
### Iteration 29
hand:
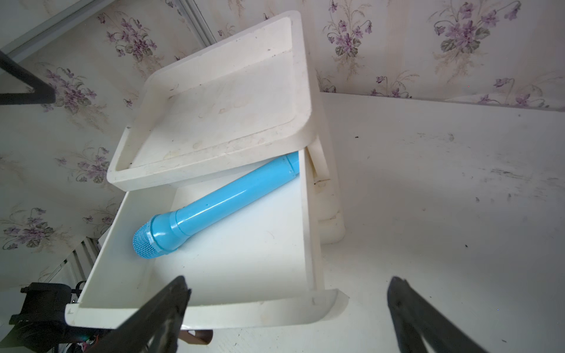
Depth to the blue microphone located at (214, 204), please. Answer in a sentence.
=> The z-distance from the camera to the blue microphone located at (214, 204) is 0.244 meters.

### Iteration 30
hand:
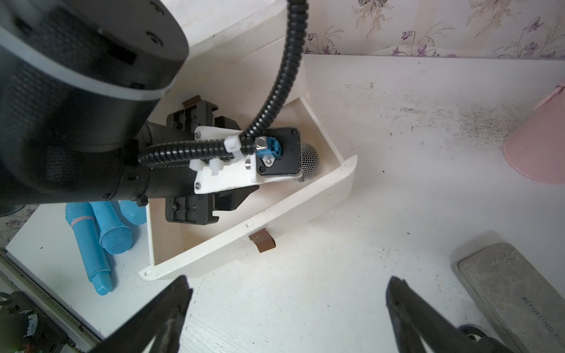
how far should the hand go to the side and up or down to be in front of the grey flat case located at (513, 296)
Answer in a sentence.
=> The end effector points straight at the grey flat case located at (513, 296) after shifting 0.260 meters right and 0.128 meters down.

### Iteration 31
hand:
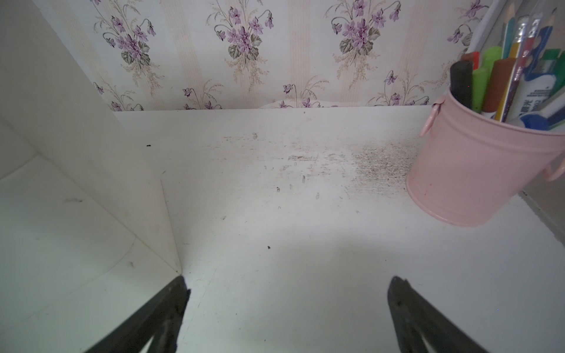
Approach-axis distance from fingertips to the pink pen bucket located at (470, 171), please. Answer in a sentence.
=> Only counting the approach direction, the pink pen bucket located at (470, 171) is forward of the fingertip plane by 0.110 meters.
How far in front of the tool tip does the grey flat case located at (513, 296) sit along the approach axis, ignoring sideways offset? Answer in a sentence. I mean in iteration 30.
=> Along the tool axis, the grey flat case located at (513, 296) sits beyond the tool tip by 0.083 meters.
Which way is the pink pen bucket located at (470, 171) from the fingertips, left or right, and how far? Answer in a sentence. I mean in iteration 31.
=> The side offset from the fingertips to the pink pen bucket located at (470, 171) works out to 0.178 meters right.
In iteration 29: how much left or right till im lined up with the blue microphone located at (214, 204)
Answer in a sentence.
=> In the left-right direction, the blue microphone located at (214, 204) is displaced from the claw by 0.088 meters left.
